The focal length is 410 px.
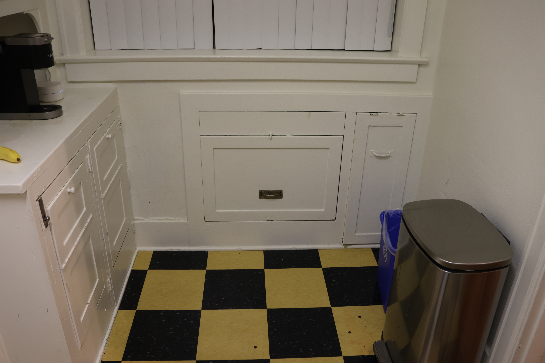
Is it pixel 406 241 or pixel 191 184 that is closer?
pixel 406 241

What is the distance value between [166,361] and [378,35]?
1893mm

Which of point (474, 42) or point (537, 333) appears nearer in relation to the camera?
point (537, 333)

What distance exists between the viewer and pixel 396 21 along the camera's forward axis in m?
2.13

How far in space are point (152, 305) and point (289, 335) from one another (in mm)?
692

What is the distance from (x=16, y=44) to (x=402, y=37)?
1693 millimetres

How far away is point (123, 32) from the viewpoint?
6.88ft

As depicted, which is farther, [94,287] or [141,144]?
[141,144]

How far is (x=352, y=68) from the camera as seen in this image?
207cm

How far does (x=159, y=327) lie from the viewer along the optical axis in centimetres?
188

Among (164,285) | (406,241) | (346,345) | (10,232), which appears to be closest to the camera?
(10,232)

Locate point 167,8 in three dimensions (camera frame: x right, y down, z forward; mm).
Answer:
(-530, -875, 2070)

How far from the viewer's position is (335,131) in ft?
7.20

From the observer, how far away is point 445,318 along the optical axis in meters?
1.38

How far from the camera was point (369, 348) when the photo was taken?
1804mm

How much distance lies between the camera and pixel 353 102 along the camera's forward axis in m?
2.13

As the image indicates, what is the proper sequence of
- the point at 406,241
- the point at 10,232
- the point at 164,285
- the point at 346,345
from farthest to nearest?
the point at 164,285 > the point at 346,345 > the point at 406,241 > the point at 10,232

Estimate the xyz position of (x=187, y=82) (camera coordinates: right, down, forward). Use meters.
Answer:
(-0.43, -0.50, 2.08)

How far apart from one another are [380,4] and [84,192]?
5.53 ft

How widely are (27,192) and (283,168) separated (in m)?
1.36

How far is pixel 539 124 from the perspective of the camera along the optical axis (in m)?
1.34

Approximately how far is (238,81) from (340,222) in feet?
3.29

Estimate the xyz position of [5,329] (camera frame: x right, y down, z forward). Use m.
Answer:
(-0.85, 0.47, 1.31)
